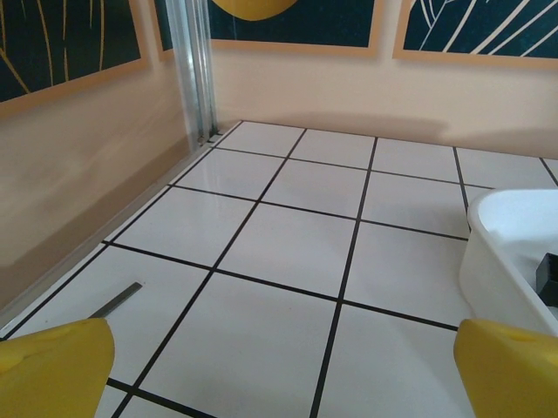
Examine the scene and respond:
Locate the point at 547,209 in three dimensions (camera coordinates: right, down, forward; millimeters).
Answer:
(197, -1, 249)

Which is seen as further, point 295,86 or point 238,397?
point 295,86

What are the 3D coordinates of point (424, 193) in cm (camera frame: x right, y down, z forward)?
(15.3, -1.8, 35.7)

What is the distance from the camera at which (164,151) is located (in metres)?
0.468

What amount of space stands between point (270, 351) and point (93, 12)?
354 millimetres

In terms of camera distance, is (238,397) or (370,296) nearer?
(238,397)

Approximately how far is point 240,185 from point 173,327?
0.183m

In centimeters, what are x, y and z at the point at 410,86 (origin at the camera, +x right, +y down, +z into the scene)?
(16.8, -15.8, 43.4)

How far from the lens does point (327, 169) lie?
0.401m

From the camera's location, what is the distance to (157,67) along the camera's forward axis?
1.426 feet

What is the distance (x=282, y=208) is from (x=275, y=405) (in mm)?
186

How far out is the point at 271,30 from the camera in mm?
449

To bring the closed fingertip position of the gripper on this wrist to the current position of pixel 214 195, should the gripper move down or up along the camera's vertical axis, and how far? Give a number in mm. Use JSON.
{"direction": "up", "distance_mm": 50}

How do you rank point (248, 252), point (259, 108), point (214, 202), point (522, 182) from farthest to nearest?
1. point (259, 108)
2. point (522, 182)
3. point (214, 202)
4. point (248, 252)

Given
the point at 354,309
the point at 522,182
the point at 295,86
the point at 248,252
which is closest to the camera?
the point at 354,309

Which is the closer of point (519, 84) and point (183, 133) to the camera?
point (519, 84)

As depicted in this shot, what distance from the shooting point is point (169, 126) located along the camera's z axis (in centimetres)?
47.5

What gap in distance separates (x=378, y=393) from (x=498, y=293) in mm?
87

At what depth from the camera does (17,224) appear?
291 mm

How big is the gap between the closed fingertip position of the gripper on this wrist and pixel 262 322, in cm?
14.1

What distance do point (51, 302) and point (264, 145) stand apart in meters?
0.297

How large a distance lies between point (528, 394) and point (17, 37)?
0.374 m

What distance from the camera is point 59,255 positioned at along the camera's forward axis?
34.2 cm

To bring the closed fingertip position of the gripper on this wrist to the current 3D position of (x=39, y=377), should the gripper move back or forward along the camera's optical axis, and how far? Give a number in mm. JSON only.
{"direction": "back", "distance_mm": 26}

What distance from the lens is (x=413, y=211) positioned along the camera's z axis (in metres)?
0.331

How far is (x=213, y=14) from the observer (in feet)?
1.512

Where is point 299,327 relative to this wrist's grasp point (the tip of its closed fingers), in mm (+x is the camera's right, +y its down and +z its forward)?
(13, 42, 132)
